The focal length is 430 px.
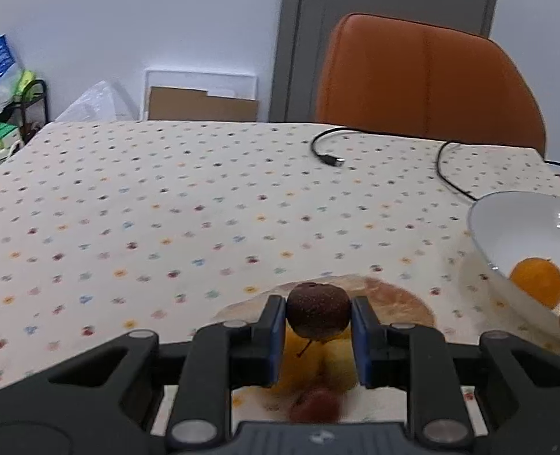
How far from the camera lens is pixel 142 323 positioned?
237mm

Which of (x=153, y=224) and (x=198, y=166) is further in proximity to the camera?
(x=198, y=166)

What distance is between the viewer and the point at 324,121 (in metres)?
0.56

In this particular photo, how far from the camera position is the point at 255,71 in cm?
164.0

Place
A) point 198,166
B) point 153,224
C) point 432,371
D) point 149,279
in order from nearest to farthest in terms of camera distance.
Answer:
point 432,371
point 149,279
point 153,224
point 198,166

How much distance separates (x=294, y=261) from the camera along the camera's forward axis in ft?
0.99

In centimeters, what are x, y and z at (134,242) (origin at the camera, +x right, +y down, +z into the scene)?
(-10.6, 1.2, 30.2)

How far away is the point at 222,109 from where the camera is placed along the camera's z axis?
5.327 feet

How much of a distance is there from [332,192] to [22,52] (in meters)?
1.78

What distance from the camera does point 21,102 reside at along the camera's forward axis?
1.45 meters

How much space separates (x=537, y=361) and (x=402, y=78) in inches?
25.44

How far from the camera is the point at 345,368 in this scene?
0.20 meters

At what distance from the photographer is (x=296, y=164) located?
0.44 m

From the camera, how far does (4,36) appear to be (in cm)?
143.6

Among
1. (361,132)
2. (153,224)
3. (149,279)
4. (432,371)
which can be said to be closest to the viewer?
(432,371)

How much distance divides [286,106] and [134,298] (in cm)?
154.4

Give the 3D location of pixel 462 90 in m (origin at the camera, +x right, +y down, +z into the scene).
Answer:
(0.323, -0.243, 0.686)

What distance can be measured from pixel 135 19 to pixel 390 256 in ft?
5.23

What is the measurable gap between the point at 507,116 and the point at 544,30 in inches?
32.62

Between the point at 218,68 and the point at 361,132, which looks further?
the point at 218,68

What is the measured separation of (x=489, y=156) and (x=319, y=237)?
33.1 centimetres

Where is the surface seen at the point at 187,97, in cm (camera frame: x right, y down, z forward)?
(-36.8, -50.4, 160.1)

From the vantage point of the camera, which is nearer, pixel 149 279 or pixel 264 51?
pixel 149 279
